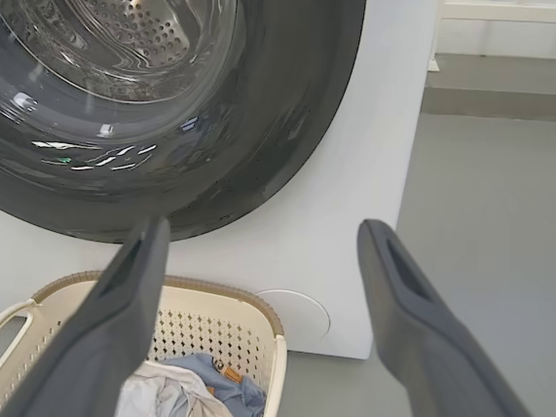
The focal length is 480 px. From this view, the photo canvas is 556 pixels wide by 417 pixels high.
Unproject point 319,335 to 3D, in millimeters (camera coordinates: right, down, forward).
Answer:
(47, 145, 571)

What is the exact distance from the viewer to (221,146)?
38.9 centimetres

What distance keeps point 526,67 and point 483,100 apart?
7.65 inches

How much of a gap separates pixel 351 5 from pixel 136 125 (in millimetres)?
235

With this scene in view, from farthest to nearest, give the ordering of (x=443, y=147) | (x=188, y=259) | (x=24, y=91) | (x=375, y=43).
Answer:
(x=443, y=147), (x=188, y=259), (x=24, y=91), (x=375, y=43)

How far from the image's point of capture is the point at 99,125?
1.469ft

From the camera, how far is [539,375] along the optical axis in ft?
1.982

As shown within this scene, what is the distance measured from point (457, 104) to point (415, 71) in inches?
33.51

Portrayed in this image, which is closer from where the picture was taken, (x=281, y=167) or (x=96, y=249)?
(x=281, y=167)

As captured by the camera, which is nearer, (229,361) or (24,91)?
(24,91)

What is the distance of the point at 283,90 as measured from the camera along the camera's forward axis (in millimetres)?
347

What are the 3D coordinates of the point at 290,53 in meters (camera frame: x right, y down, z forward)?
(0.009, -0.109, 0.330)

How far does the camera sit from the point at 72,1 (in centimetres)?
41.0

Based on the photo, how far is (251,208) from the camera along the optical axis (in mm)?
408

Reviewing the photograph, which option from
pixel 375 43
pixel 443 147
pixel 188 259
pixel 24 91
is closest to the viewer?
pixel 375 43

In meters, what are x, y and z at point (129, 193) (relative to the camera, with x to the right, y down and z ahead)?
(-0.134, -0.013, 0.427)

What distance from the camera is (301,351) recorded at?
1.949ft

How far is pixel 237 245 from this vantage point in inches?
19.69

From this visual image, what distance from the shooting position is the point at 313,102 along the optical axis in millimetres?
345

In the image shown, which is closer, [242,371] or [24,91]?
[24,91]

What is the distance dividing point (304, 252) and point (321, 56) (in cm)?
22.7

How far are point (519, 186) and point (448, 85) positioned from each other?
32.1 centimetres

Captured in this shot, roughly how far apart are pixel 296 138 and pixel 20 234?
1.161ft
